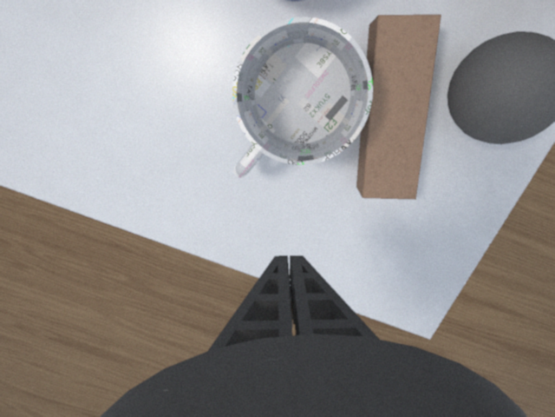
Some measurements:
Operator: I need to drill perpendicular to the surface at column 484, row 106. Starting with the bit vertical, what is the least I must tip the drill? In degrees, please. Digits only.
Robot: 49
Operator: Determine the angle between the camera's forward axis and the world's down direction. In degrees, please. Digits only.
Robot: 19
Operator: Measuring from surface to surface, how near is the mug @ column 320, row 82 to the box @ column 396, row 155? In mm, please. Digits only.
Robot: 7
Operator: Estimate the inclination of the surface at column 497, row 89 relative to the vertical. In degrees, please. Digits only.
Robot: 54
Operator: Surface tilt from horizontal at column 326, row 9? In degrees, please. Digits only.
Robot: 0
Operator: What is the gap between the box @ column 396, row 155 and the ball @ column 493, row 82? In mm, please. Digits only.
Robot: 13
